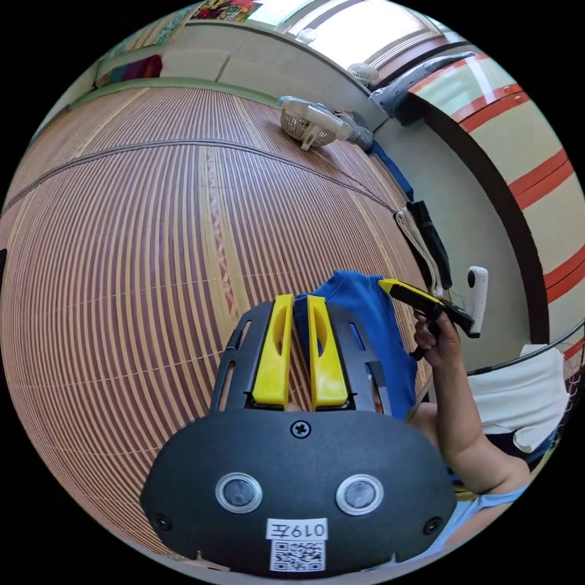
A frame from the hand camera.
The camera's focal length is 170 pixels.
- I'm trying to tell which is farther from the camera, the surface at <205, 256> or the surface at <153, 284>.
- The surface at <205, 256>
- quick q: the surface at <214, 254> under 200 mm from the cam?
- No
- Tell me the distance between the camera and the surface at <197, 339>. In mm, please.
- 216 mm
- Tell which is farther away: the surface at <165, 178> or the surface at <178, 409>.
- The surface at <165, 178>
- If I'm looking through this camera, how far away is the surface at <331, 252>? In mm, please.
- 446 mm
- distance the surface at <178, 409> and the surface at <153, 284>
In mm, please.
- 181 mm
